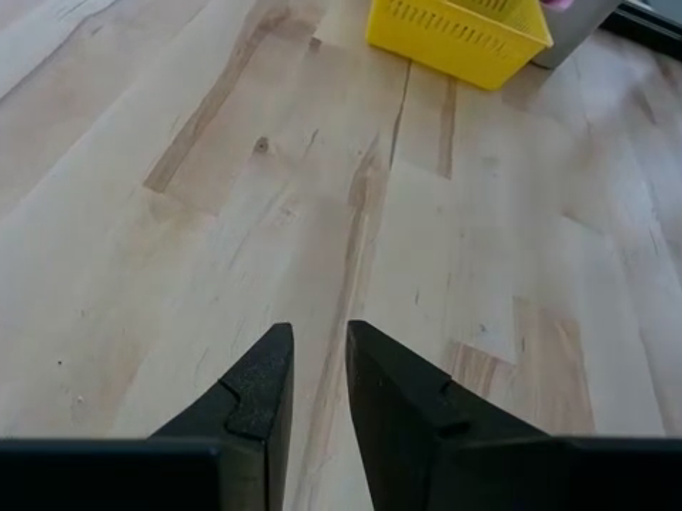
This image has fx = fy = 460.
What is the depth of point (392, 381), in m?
0.074
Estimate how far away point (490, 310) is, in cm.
25.8
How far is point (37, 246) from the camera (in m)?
0.207
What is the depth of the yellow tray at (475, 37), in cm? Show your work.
Physical size ≈ 14.2 cm
Edges: (372, 44), (551, 44)
Apparent size = 551 - 372 = 179 px
Distance from the camera = focal length · physical size / apparent size = 460 · 14.2 / 179 = 36.5 cm
